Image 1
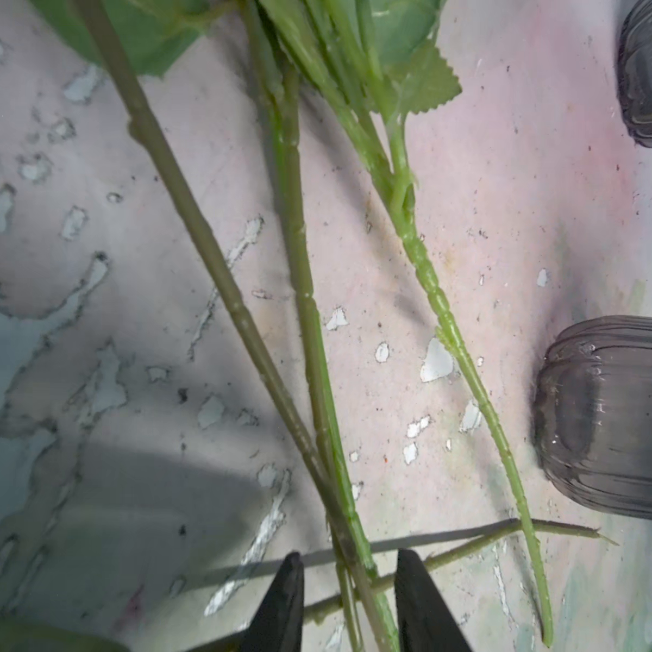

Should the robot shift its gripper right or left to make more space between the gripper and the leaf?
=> Left.
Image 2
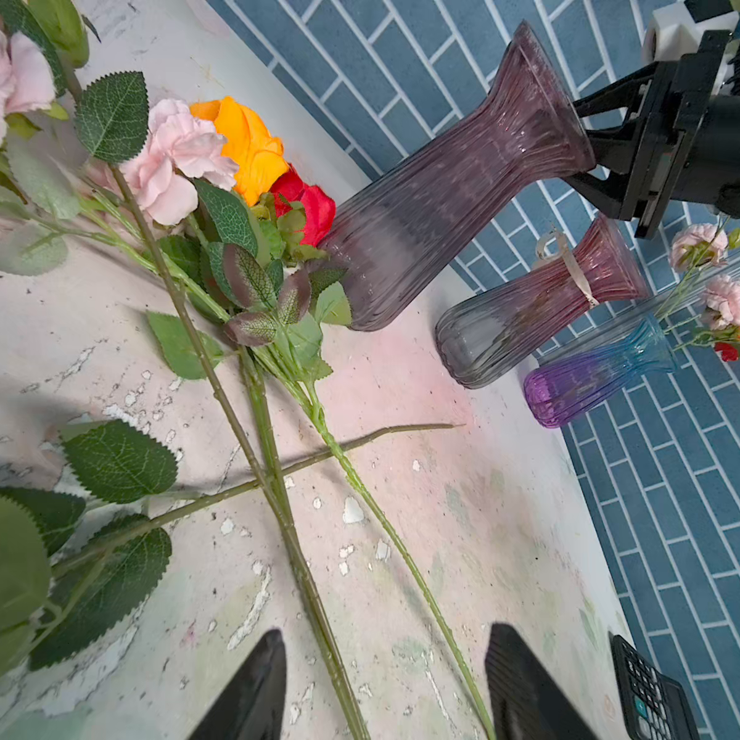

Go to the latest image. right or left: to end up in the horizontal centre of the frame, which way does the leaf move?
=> Right.
